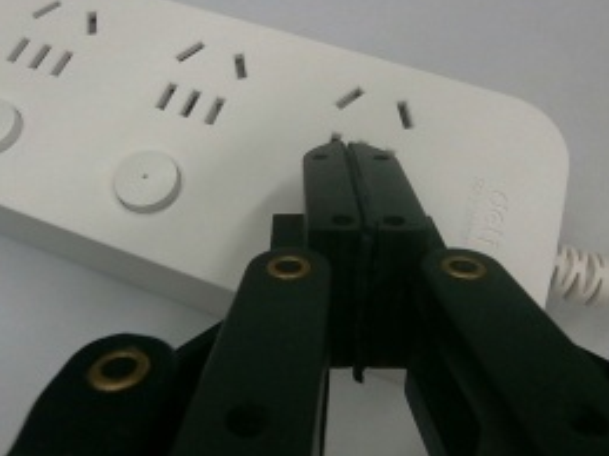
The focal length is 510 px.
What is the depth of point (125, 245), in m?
0.11
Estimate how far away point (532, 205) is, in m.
0.11
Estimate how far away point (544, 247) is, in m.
0.11
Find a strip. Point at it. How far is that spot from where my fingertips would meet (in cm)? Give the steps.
Where the fingertips would meet: at (353, 223), depth ≈ 11.2 cm
Strip: at (163, 83), depth ≈ 12.6 cm
Ahead = object depth − fingertip depth = 12.6 − 11.2 = 1.4 cm
Right of the fingertips ≈ -4.5 cm
Down from the fingertips ≈ -3.4 cm
Straight-line distance = √(ahead² + right² + down²) = √(1.4² + (-4.5)² + (-3.4)²) = 5.8 cm
